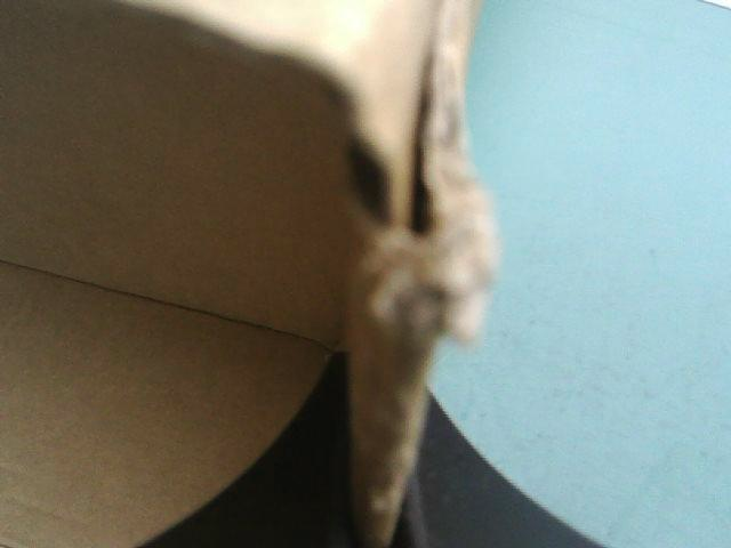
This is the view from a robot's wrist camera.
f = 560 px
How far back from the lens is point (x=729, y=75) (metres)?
Approx. 0.32 m.
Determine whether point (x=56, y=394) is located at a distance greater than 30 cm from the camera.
No.
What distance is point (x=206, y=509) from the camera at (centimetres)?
Approx. 7 cm.
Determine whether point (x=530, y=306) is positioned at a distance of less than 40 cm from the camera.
Yes.
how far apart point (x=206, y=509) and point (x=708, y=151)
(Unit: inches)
Approx. 12 in.
